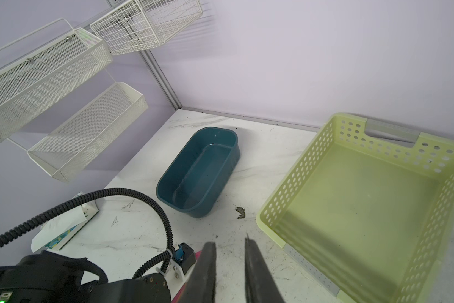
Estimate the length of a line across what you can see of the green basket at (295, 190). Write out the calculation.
Actual size ≈ 29.0 cm
Edges: (331, 293), (388, 123)
Size in the image = √((388 - 331)² + (293 - 123)²) = 179 px
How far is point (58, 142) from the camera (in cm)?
56.9
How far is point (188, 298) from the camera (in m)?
0.06
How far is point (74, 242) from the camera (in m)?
0.56
